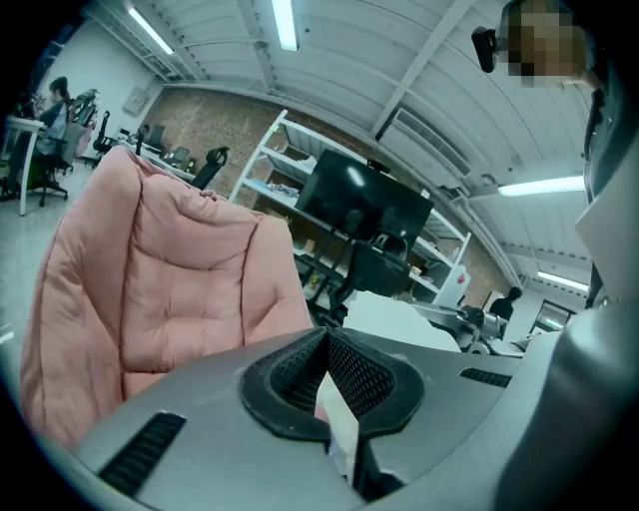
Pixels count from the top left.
Please tell me whether the surface at 410,179 or the surface at 393,231 is farther from the camera.
surface at 410,179
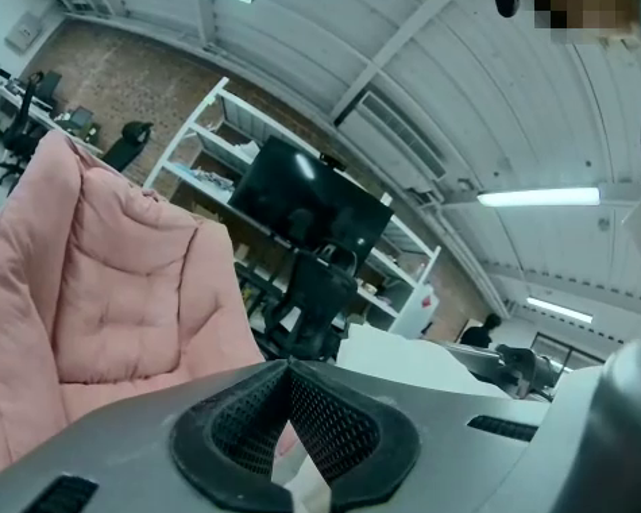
Please tell me whether the surface at 301,212 or the armchair at 104,311 is farther from the camera.
surface at 301,212
